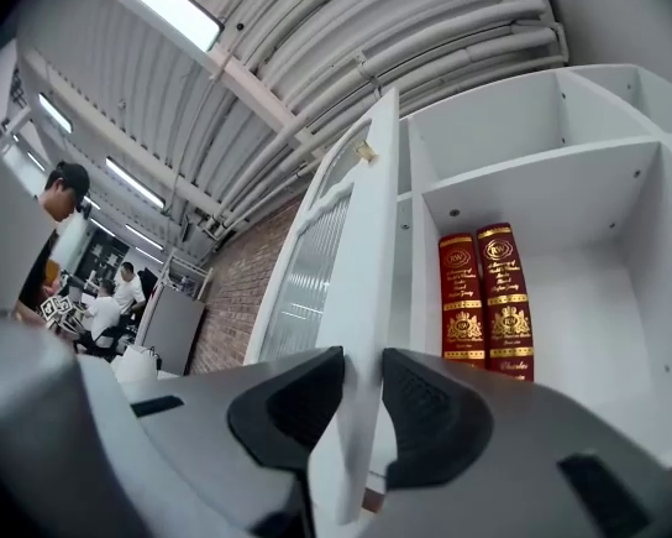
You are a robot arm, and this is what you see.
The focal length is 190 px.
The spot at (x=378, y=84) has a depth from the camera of 73 cm.
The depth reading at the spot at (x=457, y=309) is 20 cm.
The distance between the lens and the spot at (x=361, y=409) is 10 cm.
